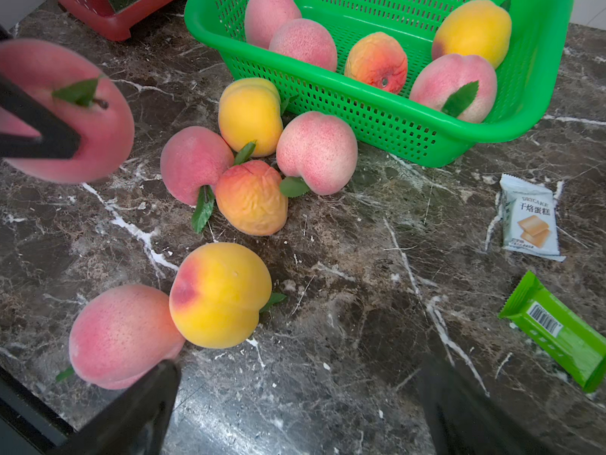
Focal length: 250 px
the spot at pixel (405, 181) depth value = 30.2cm
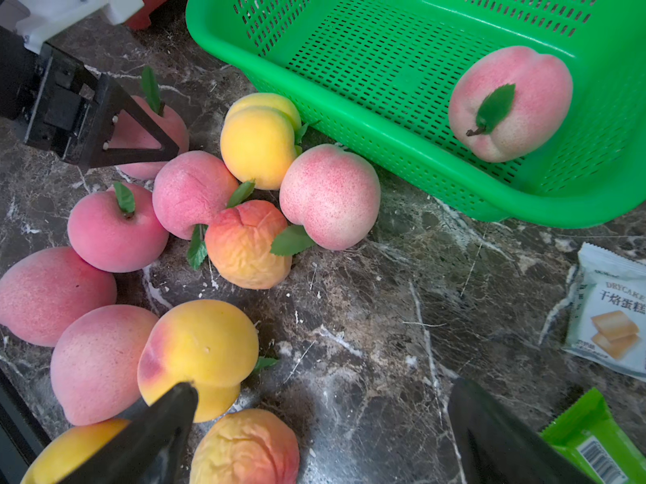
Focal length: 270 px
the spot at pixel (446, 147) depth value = 26.6cm
